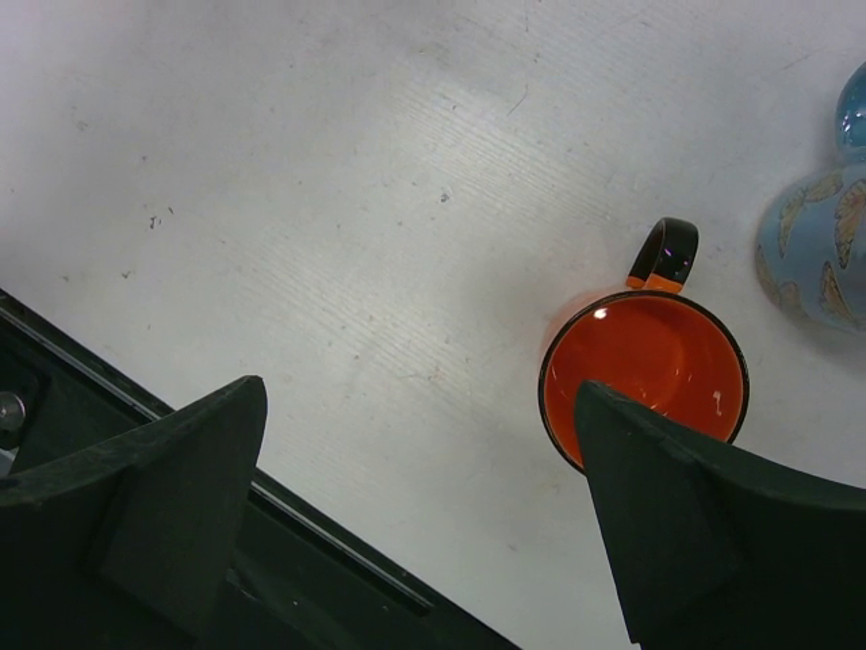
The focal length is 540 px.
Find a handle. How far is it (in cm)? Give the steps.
Position in the image: (666, 257)
Opposite edges: (651, 288), (685, 220)
Size in pixels = √((685 - 651)² + (288 - 220)²) = 76 px
Physical size ≈ 3.4 cm
Distance from the camera = focal length · physical size / size in pixels = 540 · 3.4 / 76 = 24.2 cm
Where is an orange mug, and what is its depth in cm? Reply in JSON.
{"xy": [639, 337], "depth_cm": 30.1}
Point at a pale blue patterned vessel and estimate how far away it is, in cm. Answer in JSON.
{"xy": [809, 257], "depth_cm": 22.9}
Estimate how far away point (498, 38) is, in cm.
30.1
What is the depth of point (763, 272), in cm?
28.0
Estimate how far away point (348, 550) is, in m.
0.360
